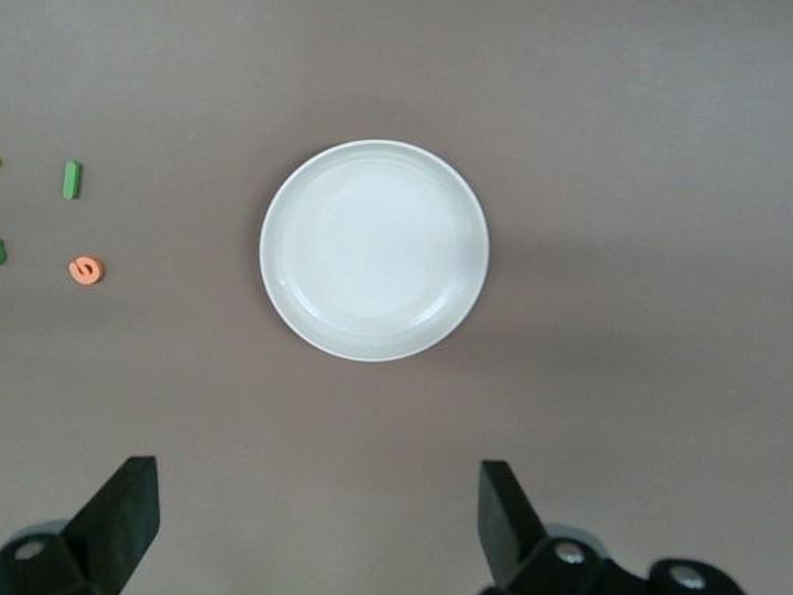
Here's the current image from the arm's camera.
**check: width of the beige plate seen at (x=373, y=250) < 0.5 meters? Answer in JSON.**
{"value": true}

